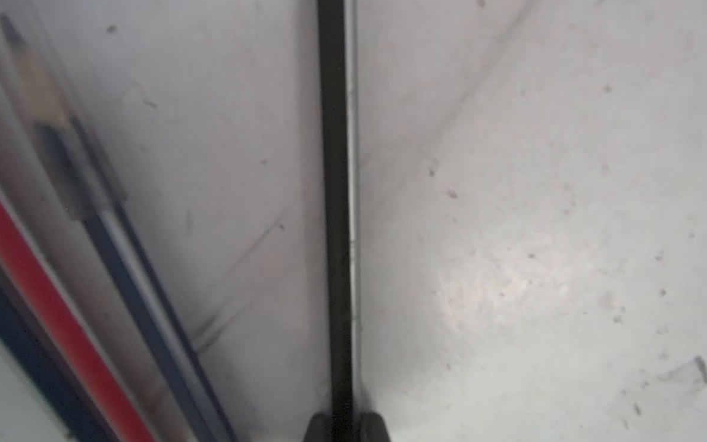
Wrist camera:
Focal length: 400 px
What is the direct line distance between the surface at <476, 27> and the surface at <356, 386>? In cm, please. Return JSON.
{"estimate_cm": 7.4}
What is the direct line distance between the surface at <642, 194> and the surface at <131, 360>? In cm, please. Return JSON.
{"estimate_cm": 11.4}
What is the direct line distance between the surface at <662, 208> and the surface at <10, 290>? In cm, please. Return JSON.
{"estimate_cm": 13.6}
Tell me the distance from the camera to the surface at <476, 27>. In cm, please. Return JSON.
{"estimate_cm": 7.2}
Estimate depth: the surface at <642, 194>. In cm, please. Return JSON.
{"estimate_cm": 8.5}
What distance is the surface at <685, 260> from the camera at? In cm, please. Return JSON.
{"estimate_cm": 9.0}
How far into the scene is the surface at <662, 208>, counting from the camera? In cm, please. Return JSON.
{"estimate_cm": 8.6}
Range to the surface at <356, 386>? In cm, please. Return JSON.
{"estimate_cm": 9.2}
